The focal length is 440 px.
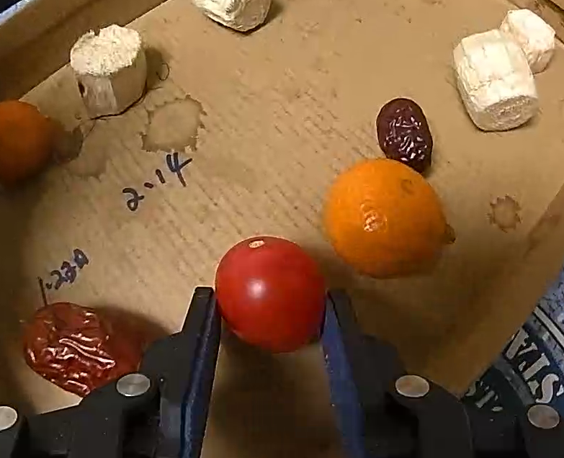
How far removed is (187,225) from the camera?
146mm

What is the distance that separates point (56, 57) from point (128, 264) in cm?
11.1

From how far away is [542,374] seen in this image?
0.413ft

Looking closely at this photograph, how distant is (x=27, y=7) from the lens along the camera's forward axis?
15.0 centimetres

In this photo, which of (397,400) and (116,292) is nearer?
(397,400)

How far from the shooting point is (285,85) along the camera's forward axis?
0.167 metres

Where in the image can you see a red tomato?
(271,292)

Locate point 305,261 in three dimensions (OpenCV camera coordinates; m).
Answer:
(0.006, 0.008, 0.114)

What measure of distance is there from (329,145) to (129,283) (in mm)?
84

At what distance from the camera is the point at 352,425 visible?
0.078 m

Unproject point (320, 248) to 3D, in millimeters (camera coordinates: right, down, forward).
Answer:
(12, 6, 142)

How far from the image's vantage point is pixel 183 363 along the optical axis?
89mm

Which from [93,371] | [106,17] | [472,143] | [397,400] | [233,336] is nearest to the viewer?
[397,400]

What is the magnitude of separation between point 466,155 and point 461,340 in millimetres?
71

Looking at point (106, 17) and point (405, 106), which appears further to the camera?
point (106, 17)

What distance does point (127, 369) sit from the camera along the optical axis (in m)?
0.111

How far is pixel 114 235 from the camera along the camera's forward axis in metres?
0.145
